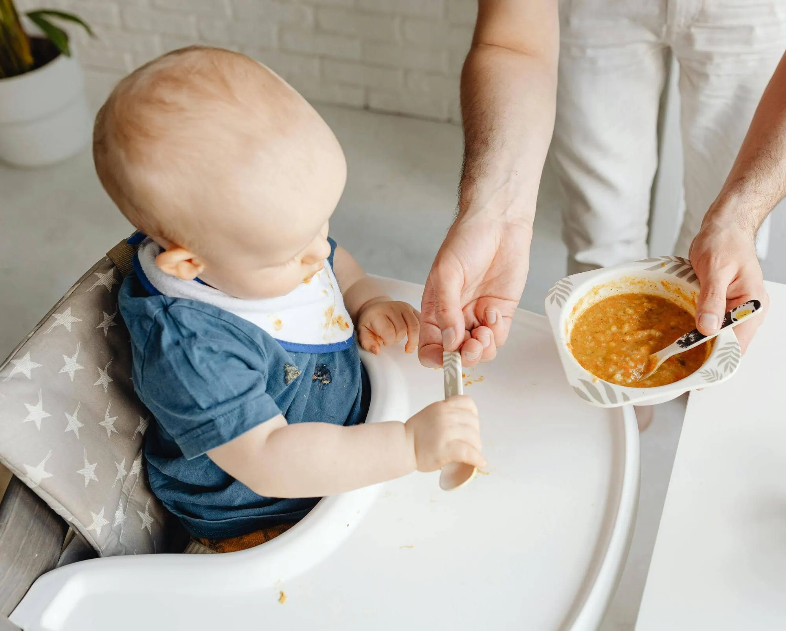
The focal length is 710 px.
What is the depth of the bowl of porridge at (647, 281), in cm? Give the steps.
Edge pixels: (567, 379), (733, 330)
Real size: about 21.2 cm
Size in the image = sqrt((733 - 567)^2 + (379 - 330)^2) = 173 px
Distance from the camera = focal length * real size / size in the image = 710 * 21.2 / 173 = 87.0 cm
